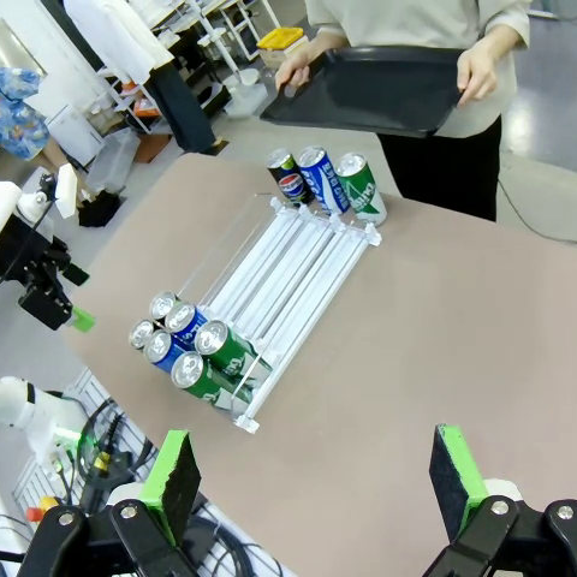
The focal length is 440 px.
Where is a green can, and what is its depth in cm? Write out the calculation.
Pixel: (357, 188)
Opposite edges: (347, 195), (376, 183)
Span in pixels = √((376 − 347)² + (195 − 183)²) = 31 px
Actual span ≈ 5.1 cm
Depth = focal length × actual span / span in pixels = 440 × 5.1 / 31 = 72.4 cm
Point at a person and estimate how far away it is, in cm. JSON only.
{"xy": [414, 22], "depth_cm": 68.1}
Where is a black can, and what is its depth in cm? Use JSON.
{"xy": [289, 182], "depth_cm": 77.9}
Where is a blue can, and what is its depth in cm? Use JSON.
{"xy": [322, 177], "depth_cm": 71.0}
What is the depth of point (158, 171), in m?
3.016
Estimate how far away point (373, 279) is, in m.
0.691
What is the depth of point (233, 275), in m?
0.804
